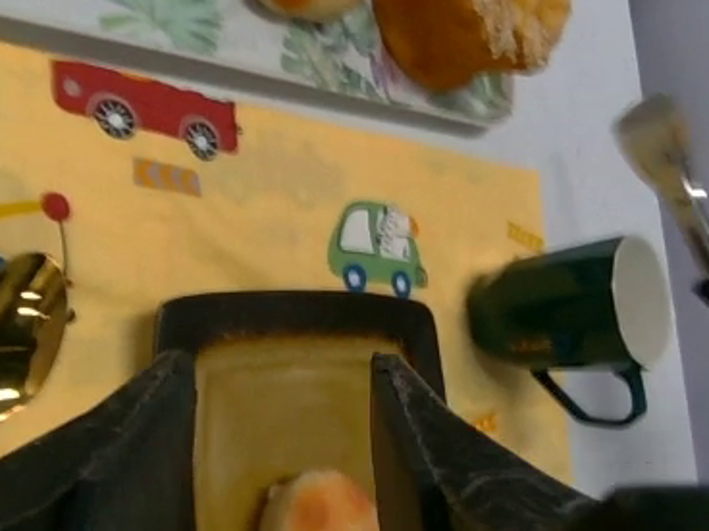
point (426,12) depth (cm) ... 47.0
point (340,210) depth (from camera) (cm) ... 44.8
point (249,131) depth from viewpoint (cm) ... 40.5
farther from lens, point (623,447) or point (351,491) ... point (623,447)
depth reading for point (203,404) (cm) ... 34.7
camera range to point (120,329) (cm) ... 33.1
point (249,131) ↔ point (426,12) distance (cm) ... 14.6
